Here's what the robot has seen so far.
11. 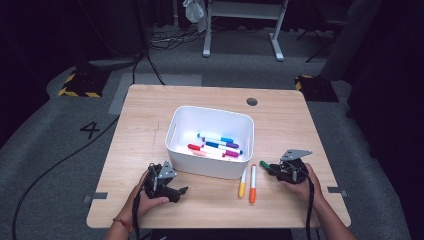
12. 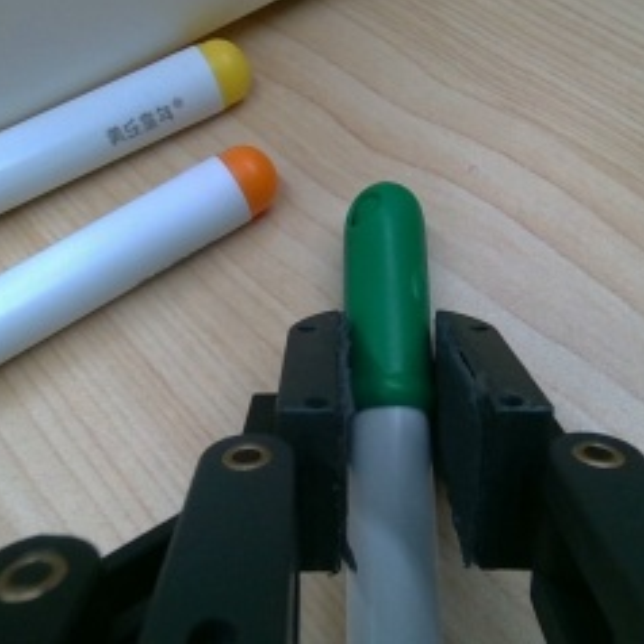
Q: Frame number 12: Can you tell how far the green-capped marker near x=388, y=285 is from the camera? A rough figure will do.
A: 93 millimetres.
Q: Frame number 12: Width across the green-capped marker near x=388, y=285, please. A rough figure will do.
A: 14 millimetres.
